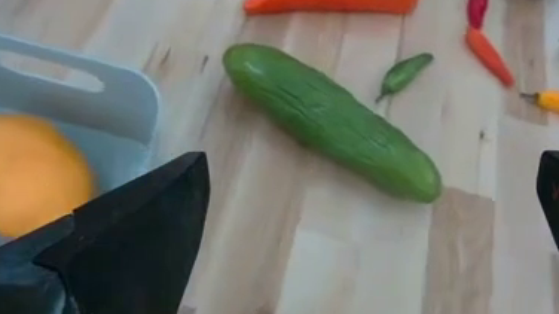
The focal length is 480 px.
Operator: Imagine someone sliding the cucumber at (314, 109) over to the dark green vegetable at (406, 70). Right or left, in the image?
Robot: Right.
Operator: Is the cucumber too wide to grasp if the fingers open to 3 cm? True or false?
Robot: True.
